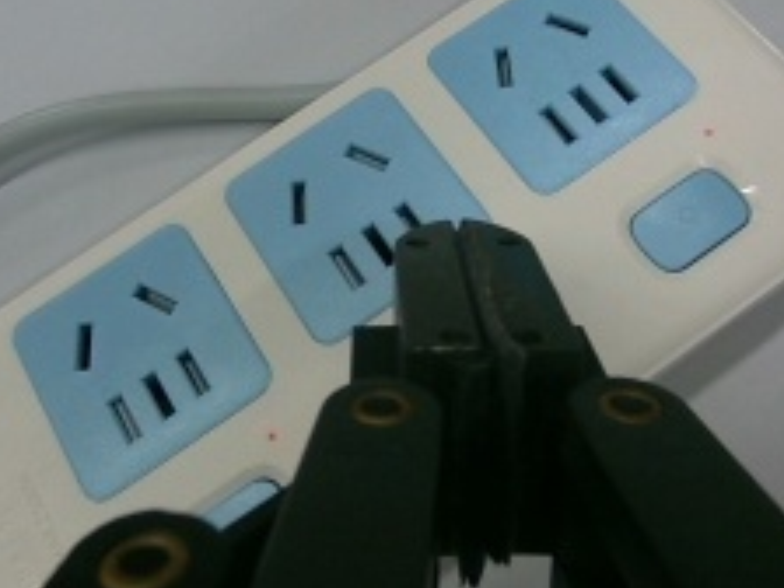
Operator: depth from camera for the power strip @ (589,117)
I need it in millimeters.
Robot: The power strip @ (589,117) sits about 127 millimeters away.
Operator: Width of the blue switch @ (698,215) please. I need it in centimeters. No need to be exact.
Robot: Somewhere near 1 centimeter.
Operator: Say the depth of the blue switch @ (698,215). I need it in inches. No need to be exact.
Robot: That's 5 inches.
